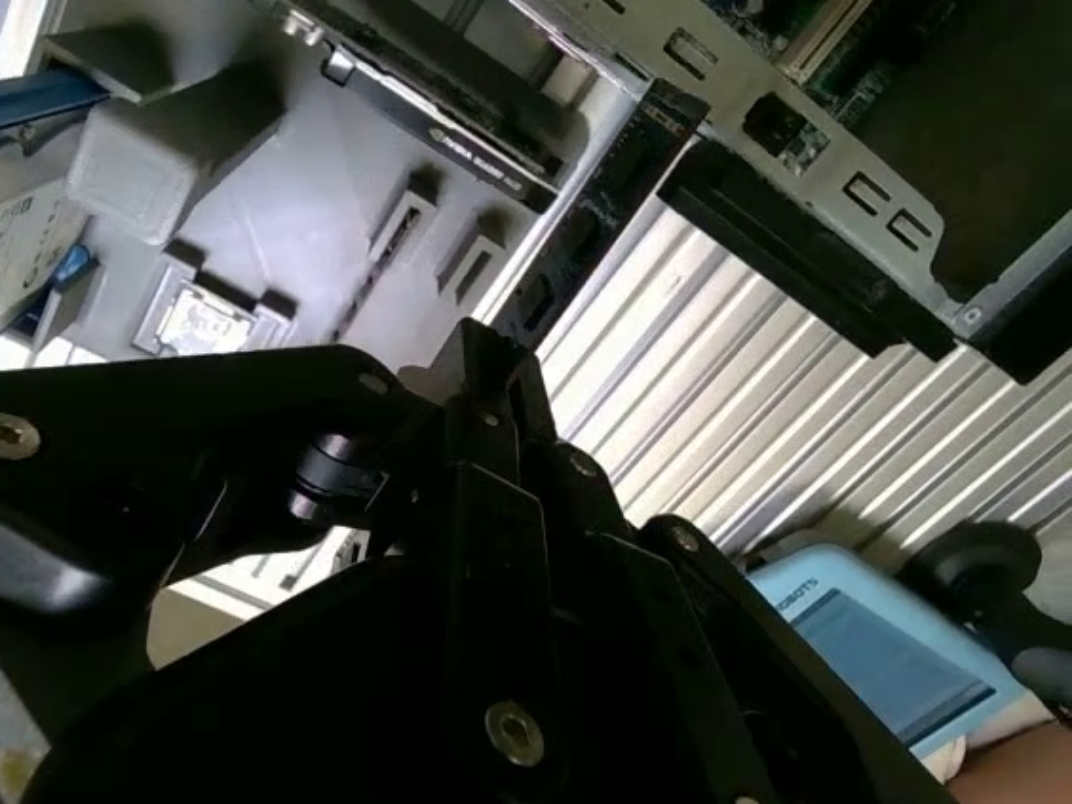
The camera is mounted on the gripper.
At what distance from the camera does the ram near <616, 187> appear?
Roughly 0.133 m from the viewpoint.
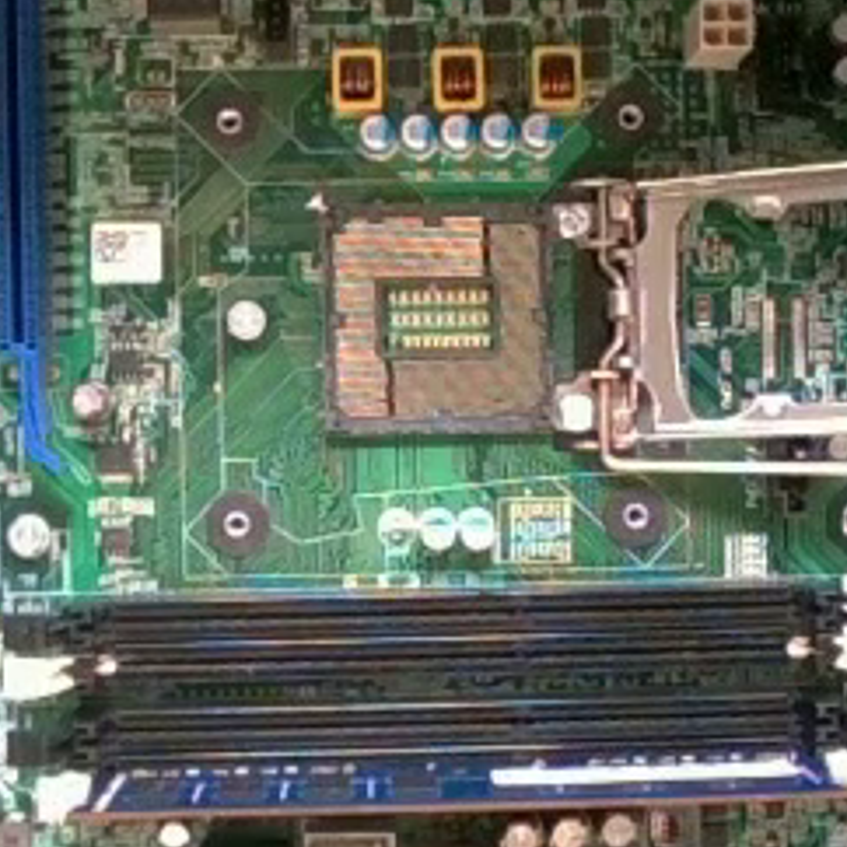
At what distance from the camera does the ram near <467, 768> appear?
Roughly 0.247 m from the viewpoint.
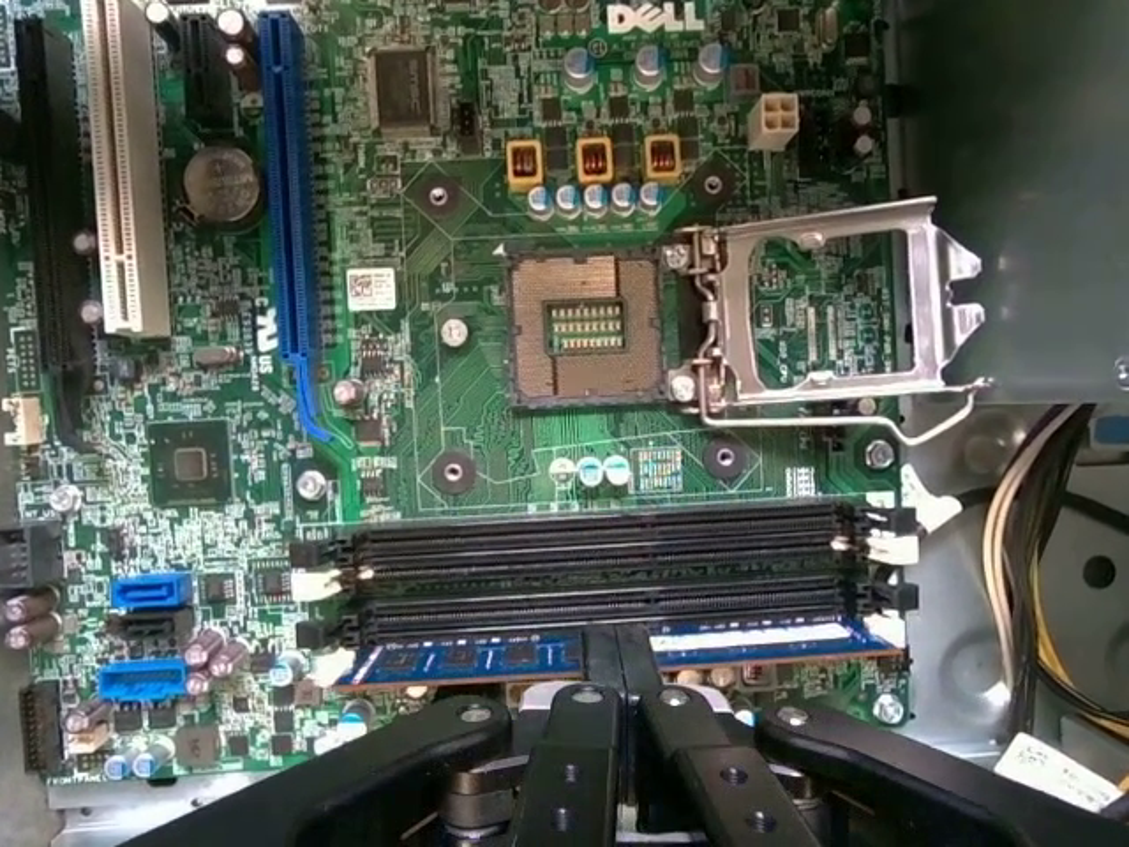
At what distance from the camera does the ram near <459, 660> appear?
Roughly 0.174 m from the viewpoint.
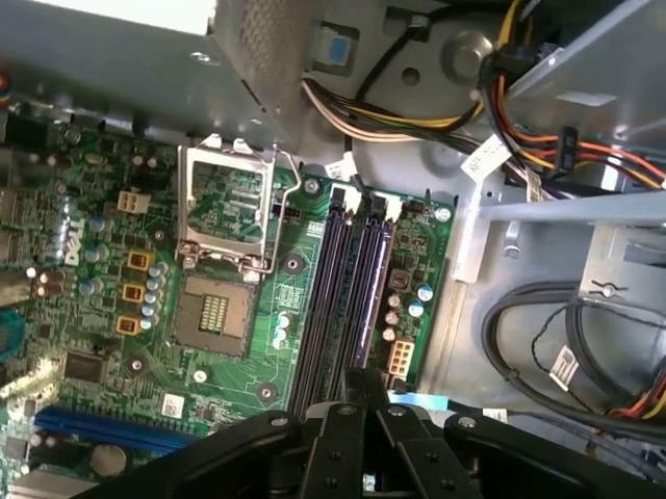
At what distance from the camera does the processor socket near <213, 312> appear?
Roughly 0.227 m from the viewpoint.
